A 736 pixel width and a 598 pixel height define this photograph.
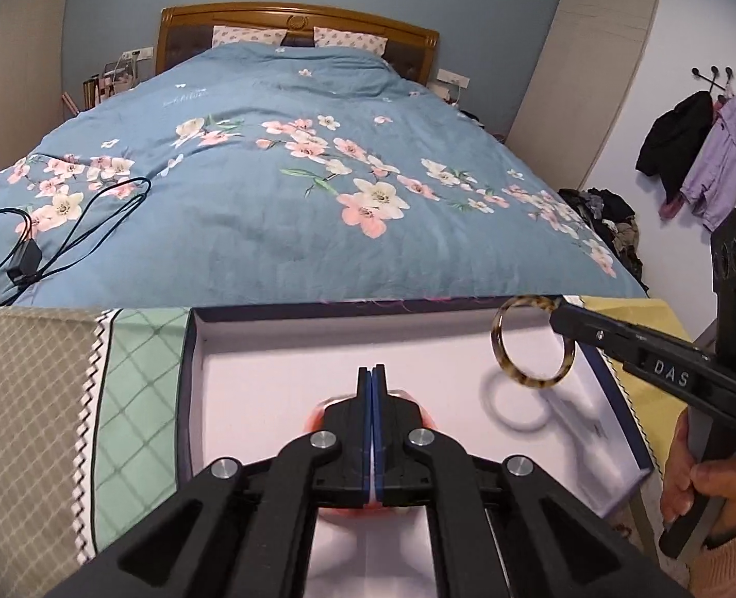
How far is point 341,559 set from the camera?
116 mm

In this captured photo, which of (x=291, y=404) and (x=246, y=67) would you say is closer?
(x=291, y=404)

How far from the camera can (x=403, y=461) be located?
7.2 centimetres

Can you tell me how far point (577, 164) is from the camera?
1590 mm

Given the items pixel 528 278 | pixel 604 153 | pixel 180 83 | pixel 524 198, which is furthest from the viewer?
pixel 604 153

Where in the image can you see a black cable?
(82, 220)

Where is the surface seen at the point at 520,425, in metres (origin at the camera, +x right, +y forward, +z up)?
(0.106, 0.191, -0.088)

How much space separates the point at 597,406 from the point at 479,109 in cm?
249.5

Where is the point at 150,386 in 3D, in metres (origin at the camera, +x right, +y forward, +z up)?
(-0.127, 0.149, -0.052)

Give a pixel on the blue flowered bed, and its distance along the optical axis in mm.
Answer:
[314,230], 375 mm

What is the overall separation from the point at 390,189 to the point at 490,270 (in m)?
0.210

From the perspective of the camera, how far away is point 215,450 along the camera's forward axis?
0.139 metres

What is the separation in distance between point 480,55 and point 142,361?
2.535 meters

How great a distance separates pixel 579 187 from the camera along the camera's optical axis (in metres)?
1.611

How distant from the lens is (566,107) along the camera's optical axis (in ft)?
5.128

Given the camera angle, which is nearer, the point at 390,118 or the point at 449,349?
the point at 449,349

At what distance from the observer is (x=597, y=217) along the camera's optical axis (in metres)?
1.274

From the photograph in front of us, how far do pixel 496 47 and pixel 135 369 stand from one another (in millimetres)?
2616

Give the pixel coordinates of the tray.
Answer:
(195,388)

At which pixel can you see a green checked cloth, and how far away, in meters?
[144,400], 0.143 meters

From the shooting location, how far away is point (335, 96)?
1.004m
